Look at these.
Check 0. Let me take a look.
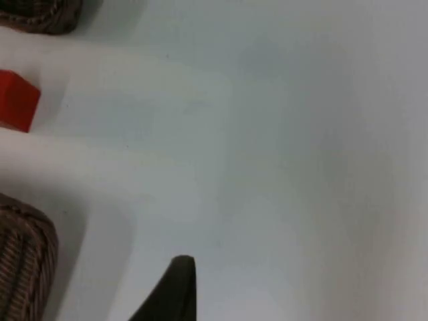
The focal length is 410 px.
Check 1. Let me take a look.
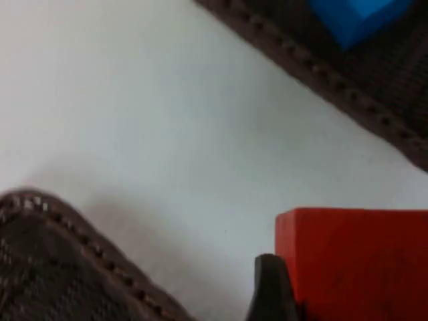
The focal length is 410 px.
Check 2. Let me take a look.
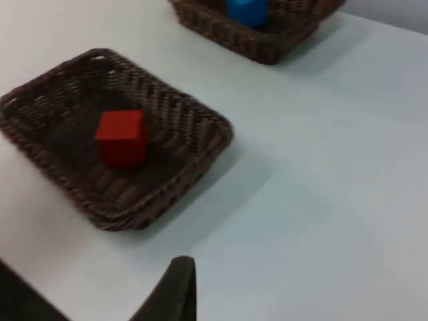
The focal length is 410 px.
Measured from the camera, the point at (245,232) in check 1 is 29 centimetres away.
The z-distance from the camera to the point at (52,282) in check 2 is 43 centimetres.
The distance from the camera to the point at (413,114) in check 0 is 39 centimetres.
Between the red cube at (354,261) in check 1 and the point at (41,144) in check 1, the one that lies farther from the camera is the point at (41,144) in check 1.
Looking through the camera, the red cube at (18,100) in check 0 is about 42 centimetres away.
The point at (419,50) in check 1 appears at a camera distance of 30 centimetres.
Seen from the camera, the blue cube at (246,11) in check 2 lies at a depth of 67 centimetres.
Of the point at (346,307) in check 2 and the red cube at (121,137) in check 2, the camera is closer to the point at (346,307) in check 2.
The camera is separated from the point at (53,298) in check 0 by 40 centimetres.
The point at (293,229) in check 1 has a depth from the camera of 10 centimetres.
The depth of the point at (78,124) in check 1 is 31 centimetres.
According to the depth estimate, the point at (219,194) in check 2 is 49 centimetres from the camera.
